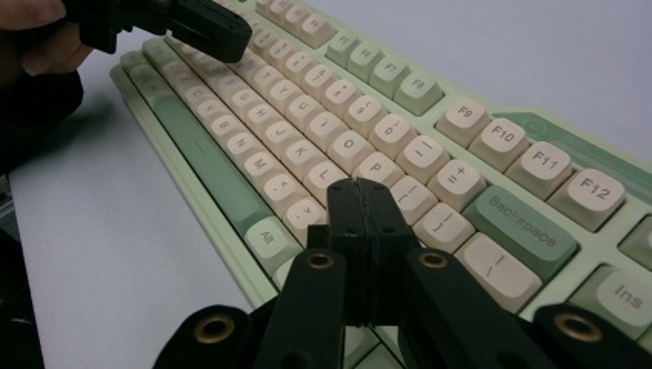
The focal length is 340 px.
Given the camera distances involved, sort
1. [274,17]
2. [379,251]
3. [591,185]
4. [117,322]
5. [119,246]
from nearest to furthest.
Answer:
[379,251] → [591,185] → [117,322] → [119,246] → [274,17]

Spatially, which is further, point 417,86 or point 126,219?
point 126,219

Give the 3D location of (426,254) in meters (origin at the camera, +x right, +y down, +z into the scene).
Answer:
(0.021, 0.015, 0.070)

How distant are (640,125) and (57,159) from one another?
362 millimetres

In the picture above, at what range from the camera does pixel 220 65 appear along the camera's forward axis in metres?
0.216

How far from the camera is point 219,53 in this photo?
0.621ft

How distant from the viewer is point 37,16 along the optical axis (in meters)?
0.160

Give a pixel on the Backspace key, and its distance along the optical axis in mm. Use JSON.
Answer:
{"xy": [518, 223], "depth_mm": 121}

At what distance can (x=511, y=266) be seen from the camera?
4.56 inches

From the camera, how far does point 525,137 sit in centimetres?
13.6

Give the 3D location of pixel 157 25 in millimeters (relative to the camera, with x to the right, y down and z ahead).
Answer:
(-89, -85, 177)

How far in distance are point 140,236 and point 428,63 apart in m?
0.211

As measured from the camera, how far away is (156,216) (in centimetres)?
19.4

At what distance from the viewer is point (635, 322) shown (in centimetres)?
9.9

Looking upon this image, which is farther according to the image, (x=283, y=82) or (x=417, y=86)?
(x=283, y=82)

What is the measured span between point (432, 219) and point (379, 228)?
0.207 feet

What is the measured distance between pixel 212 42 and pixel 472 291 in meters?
0.182

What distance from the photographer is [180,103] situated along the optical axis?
20.5 centimetres
